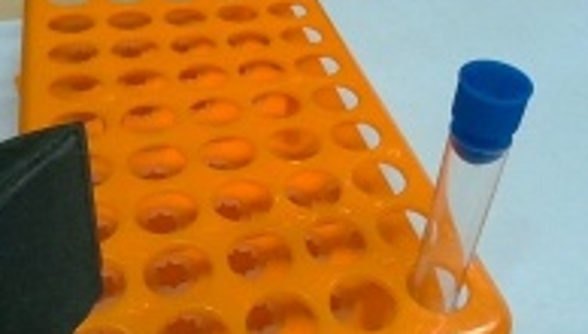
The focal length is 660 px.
| nearer of the spot at (83, 277) and the orange rack @ (210, 201) | the spot at (83, 277) |
| nearer of the spot at (256, 217) and the spot at (344, 77) | the spot at (256, 217) |
| nearer of the spot at (434, 16) and the spot at (337, 138) | the spot at (337, 138) |
| nearer of the spot at (46, 47) and the spot at (541, 37) | the spot at (46, 47) |
| 3D distance between the spot at (256, 217) and the spot at (83, 277) | 4.5 inches |
